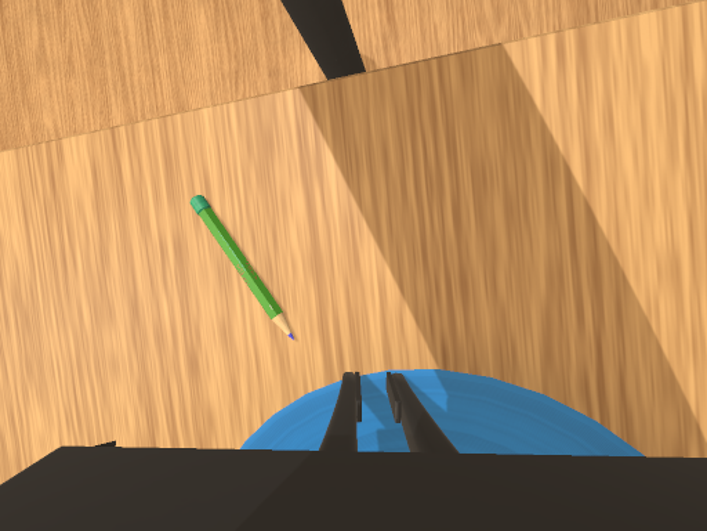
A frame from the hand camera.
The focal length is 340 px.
1. How far away does the pencil seen at (240, 263) sit from the point where this was shot? I need it in metres.
0.173 meters.
2. Depth to pixel (44, 162), please. I need it in metres.
0.205 meters.
3. Of the two, pixel (22, 80) and pixel (20, 208), which is closest to the camera?
Pixel (20, 208).
